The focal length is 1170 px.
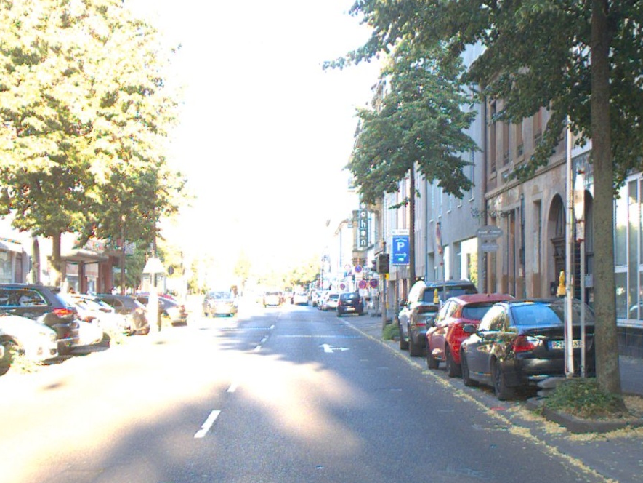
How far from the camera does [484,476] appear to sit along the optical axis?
32.9ft

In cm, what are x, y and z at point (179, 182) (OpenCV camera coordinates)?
(-718, -283, 5978)

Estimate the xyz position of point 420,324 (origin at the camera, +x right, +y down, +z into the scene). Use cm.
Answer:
(238, 191, 2815)

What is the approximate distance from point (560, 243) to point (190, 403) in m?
17.5

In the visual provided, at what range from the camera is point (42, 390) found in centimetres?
1957

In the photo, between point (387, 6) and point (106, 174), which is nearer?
point (387, 6)

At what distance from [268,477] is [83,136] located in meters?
29.2

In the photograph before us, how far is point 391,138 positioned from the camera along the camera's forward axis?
122 feet

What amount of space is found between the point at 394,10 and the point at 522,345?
18.5 feet

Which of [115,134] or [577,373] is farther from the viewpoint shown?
[115,134]

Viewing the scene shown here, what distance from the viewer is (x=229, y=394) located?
17737 millimetres

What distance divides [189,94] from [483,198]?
14.1 metres

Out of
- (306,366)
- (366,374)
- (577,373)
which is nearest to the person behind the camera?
(577,373)

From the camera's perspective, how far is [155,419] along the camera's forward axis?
47.5ft

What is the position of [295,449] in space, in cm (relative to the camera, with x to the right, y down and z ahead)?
(-26, 196, 1154)

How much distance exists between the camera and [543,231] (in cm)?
3296

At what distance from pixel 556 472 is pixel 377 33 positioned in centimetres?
536

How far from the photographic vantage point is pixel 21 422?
1454 centimetres

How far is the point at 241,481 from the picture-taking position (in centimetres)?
966

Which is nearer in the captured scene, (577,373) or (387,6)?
(387,6)

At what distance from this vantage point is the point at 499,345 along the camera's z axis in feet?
54.9

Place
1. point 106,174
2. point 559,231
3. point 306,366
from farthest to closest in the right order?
point 106,174
point 559,231
point 306,366

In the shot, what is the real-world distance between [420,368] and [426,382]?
392 cm
